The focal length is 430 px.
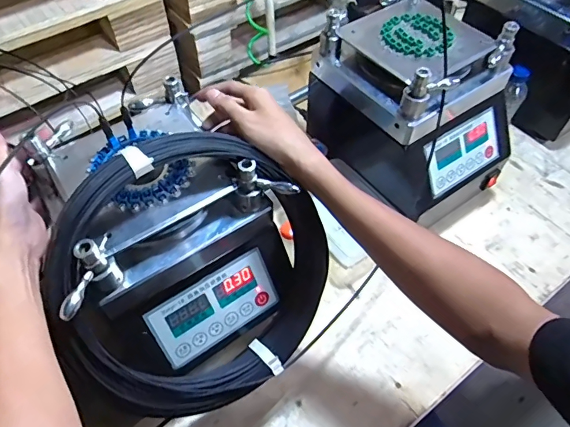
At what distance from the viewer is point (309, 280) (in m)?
0.539

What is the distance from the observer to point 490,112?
668 millimetres

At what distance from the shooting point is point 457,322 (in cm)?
41.9

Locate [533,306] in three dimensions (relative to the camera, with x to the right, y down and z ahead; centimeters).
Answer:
(22.0, 8.3, 38.9)

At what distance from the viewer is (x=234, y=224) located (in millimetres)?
483

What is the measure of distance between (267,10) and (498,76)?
0.543 metres

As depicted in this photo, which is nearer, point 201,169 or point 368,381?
point 201,169

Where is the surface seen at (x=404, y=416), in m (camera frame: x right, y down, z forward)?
(0.160, 0.274, 0.589)

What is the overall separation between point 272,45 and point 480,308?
81.9 cm

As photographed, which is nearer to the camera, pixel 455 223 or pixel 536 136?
pixel 455 223

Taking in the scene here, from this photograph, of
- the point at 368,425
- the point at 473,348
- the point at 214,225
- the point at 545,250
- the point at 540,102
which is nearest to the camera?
the point at 473,348

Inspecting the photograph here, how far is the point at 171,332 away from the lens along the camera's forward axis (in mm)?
491

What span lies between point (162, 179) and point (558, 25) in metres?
0.735

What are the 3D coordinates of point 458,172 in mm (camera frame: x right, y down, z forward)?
(272, -64, 676)

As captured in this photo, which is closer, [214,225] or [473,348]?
[473,348]

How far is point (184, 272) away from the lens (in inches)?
19.22

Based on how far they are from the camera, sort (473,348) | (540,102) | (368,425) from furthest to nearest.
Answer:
1. (540,102)
2. (368,425)
3. (473,348)

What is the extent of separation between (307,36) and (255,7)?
174 millimetres

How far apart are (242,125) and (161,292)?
206mm

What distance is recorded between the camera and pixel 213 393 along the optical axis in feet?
1.574

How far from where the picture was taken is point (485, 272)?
16.30 inches

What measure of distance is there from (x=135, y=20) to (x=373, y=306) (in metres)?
0.732

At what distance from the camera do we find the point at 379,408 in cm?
59.7
